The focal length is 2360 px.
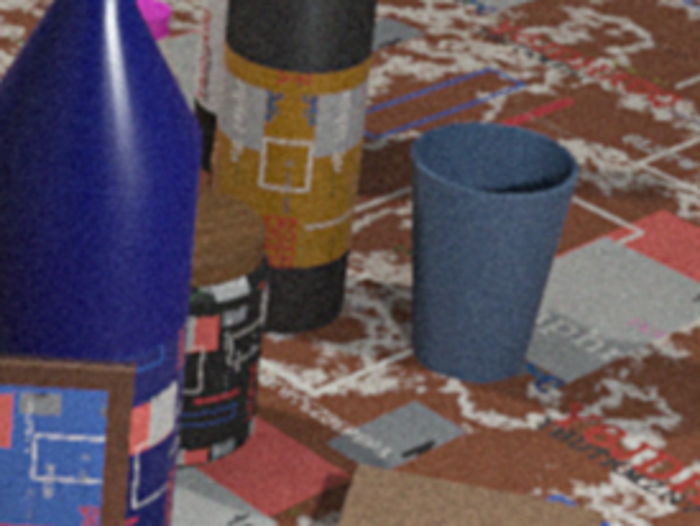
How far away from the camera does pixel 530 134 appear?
4.009 feet

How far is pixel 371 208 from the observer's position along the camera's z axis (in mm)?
1379

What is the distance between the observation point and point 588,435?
118.7 centimetres

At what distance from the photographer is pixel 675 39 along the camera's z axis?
1.649m

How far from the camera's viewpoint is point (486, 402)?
47.40 inches

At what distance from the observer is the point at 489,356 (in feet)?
3.973

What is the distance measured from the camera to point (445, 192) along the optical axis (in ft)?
3.817

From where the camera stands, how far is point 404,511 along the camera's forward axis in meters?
1.066

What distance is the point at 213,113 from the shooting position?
4.522 ft
